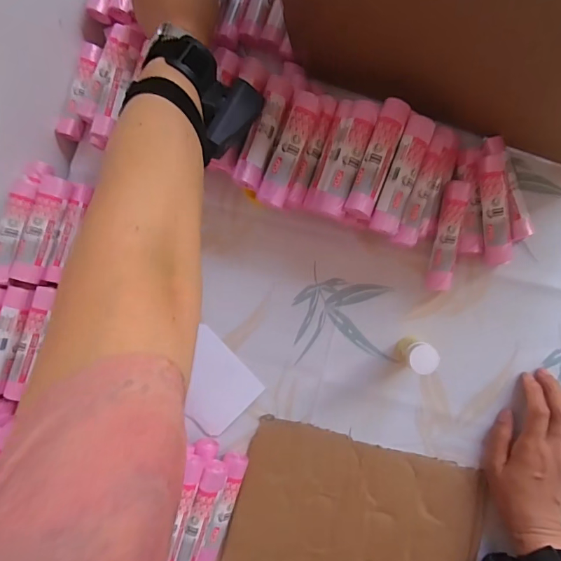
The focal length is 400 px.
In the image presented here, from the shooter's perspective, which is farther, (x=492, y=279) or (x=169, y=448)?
(x=492, y=279)

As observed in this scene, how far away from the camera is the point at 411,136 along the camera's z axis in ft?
1.255

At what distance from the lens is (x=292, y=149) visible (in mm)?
408

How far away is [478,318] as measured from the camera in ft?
1.487

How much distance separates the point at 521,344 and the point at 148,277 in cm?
41.5

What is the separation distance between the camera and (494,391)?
0.442m

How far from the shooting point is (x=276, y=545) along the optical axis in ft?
1.523

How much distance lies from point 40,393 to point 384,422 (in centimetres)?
36.1

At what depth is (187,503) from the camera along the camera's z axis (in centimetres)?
43.7

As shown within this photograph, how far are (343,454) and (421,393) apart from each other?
0.380ft

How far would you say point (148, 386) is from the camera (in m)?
0.207

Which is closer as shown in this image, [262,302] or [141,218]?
[141,218]

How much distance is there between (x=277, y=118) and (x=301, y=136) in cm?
3.8

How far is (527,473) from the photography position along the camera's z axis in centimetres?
39.1

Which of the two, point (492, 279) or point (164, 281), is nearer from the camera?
point (164, 281)

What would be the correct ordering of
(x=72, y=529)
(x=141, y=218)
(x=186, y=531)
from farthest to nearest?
(x=186, y=531)
(x=141, y=218)
(x=72, y=529)

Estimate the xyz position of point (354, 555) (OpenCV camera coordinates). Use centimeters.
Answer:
(8.6, 31.3, 45.2)

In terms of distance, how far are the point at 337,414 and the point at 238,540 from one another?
0.179 meters

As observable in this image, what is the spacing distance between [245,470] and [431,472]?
0.214 metres

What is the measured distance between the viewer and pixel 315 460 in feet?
1.530

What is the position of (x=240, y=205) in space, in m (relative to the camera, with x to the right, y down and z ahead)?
(-0.046, -0.093, 0.503)

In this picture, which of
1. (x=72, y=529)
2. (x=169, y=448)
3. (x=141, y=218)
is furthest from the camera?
(x=141, y=218)

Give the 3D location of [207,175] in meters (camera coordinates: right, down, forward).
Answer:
(-0.087, -0.130, 0.506)
